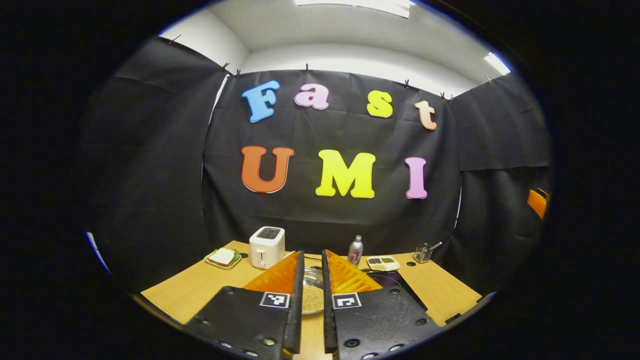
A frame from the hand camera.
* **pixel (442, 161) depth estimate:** 89.4 centimetres
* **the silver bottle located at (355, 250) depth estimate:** 60.8 centimetres
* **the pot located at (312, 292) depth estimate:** 42.8 centimetres
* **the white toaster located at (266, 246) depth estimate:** 53.8 centimetres
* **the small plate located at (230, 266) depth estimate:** 49.0 centimetres
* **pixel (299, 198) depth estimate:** 88.6 centimetres
